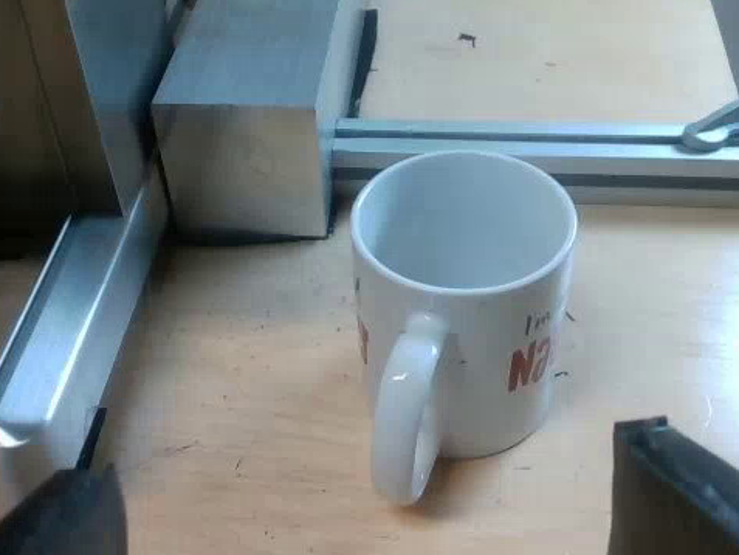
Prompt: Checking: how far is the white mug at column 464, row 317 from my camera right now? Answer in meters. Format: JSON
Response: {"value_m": 0.319}

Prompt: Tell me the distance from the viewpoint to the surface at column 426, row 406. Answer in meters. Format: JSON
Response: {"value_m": 0.310}

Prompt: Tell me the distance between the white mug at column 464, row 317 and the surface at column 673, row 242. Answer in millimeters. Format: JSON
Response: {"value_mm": 191}

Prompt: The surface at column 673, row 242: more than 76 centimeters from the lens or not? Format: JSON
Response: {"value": false}

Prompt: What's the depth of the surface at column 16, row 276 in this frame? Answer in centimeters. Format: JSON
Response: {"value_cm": 38.3}

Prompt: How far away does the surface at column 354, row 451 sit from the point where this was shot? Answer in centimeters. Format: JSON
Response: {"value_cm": 38.2}

